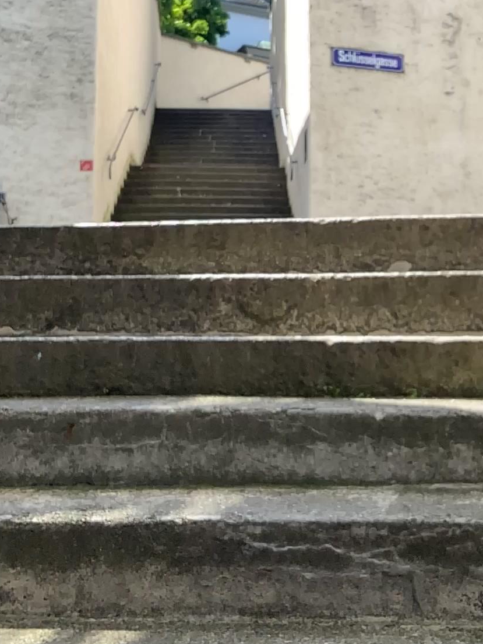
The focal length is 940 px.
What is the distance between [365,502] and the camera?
5.77 ft

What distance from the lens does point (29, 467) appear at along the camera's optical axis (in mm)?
2005

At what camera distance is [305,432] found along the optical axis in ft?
6.48

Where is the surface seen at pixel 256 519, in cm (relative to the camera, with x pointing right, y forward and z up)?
(3, 168, -35)

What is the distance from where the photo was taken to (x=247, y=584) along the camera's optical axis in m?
1.66

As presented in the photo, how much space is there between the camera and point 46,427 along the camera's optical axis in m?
2.05

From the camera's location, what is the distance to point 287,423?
6.49 feet

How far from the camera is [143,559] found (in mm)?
1699

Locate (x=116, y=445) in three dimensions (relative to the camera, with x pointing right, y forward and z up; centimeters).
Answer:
(-26, 201, -26)

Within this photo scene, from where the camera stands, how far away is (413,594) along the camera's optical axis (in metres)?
1.62

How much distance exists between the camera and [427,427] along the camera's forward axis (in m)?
1.94
